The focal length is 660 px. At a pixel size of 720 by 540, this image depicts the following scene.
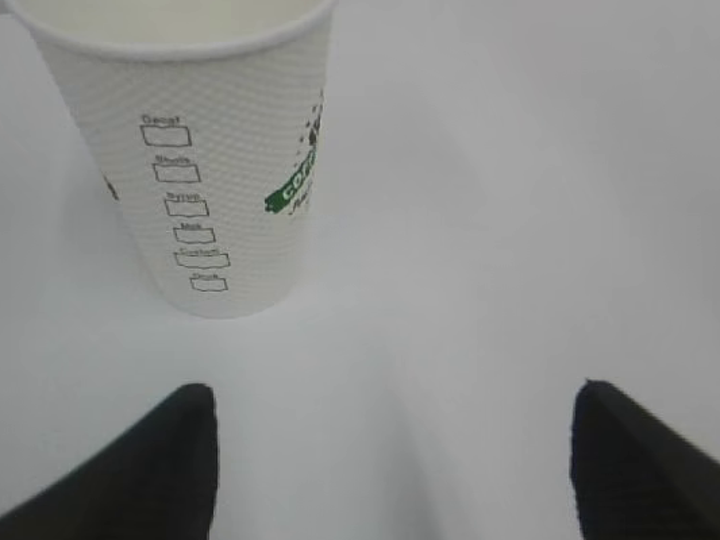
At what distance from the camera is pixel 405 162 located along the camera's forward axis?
1.036 feet

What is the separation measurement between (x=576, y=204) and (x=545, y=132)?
54 millimetres

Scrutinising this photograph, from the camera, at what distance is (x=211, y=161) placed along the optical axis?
0.609ft

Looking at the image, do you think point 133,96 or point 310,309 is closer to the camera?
point 133,96

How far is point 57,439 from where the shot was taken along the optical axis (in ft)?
0.705

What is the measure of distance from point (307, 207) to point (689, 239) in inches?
6.64

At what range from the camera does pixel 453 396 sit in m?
0.229

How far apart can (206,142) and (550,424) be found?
0.142 metres

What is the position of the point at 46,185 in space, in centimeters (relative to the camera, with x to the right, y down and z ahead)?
(-13.6, -3.7, 29.6)

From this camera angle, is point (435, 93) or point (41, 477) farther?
point (435, 93)

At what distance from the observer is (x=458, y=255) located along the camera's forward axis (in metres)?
0.275

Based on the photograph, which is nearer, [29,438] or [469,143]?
[29,438]

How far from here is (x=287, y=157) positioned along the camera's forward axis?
0.200 m

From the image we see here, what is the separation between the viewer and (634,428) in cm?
9.6

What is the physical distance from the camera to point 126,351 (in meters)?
0.238

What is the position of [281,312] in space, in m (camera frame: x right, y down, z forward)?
(-0.030, 0.016, 0.252)

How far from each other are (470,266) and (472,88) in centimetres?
13.4

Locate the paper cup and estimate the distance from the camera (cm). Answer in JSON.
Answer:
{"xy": [187, 131], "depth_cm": 17.5}
